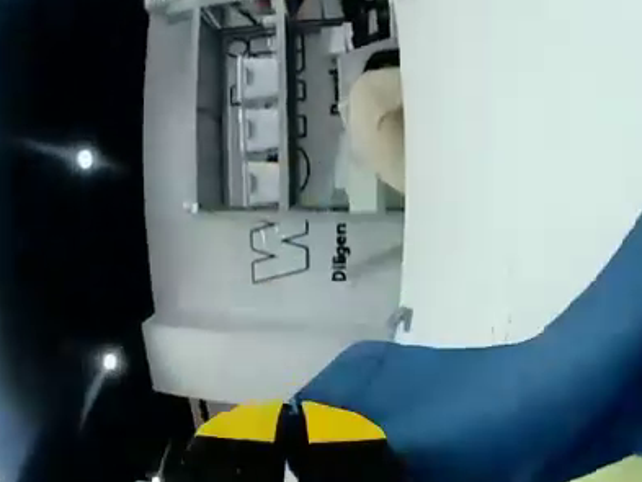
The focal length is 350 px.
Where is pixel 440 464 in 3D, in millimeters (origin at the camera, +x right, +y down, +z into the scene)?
(39, 68, 86)

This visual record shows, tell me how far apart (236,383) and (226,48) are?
272.3 cm

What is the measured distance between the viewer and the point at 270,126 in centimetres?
200.1

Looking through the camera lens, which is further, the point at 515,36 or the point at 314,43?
the point at 314,43

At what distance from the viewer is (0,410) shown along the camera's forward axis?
1236mm

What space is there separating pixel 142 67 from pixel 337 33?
5.864 feet

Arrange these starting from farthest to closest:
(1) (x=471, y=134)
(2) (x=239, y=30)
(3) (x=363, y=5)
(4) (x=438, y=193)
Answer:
(2) (x=239, y=30), (3) (x=363, y=5), (4) (x=438, y=193), (1) (x=471, y=134)

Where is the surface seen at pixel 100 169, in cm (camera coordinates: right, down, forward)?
(-173.7, -58.9, 230.2)

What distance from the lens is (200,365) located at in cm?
259.5

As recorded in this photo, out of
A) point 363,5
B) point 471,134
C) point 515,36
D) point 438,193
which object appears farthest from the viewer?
point 363,5

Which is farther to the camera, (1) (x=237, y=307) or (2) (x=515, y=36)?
(1) (x=237, y=307)

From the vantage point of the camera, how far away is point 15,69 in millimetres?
1331

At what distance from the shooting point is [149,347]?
2.618 metres

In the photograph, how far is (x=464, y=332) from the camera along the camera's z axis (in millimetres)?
447

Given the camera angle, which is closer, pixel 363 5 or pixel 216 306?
pixel 363 5

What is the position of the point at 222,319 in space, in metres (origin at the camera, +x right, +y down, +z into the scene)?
(-0.812, 0.661, 2.760)

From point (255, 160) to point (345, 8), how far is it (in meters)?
1.302

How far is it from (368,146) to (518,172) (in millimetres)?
1057

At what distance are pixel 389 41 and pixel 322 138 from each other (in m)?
1.013

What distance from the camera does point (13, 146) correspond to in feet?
4.726

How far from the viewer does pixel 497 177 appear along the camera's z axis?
0.351 meters

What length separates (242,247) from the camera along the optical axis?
270.5 cm

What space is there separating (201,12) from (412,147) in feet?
6.476
